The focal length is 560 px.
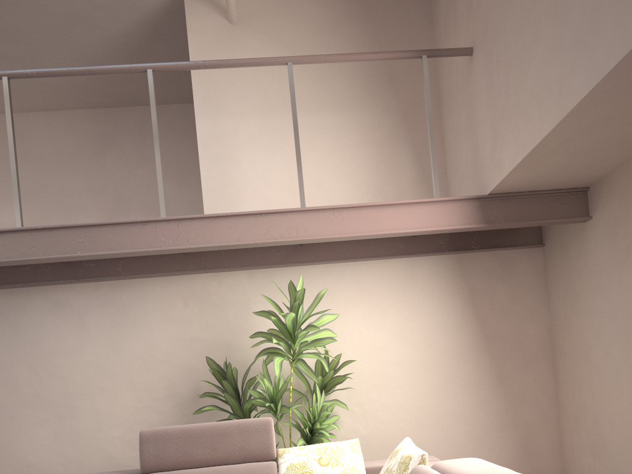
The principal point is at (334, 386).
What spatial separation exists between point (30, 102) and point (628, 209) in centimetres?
569

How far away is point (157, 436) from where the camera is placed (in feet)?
10.7

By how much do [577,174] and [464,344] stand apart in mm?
1429

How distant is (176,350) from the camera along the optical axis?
418 centimetres

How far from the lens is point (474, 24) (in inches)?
140

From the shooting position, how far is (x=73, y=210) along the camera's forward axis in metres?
5.90

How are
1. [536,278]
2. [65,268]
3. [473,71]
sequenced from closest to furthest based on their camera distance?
[473,71]
[65,268]
[536,278]

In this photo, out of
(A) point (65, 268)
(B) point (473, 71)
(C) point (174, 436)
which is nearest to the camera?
(C) point (174, 436)

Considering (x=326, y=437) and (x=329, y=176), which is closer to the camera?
(x=326, y=437)

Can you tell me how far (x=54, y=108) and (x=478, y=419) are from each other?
5.35m

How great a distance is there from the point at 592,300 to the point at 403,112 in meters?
2.09

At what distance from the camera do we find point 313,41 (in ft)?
14.3

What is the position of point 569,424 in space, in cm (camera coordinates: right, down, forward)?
(177, 29, 423)

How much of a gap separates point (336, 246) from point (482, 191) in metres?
1.14

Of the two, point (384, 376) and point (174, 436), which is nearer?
point (174, 436)

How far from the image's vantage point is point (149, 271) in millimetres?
4152

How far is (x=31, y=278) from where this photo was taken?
4092 millimetres

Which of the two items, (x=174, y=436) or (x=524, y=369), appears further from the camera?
(x=524, y=369)

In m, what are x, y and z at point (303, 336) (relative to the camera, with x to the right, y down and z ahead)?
(-0.21, -0.33, 3.70)

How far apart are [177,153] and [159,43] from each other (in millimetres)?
1174

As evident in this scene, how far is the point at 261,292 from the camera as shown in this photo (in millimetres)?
4229

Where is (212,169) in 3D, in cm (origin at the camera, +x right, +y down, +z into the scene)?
(-94, -167, 430)

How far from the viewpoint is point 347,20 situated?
439cm
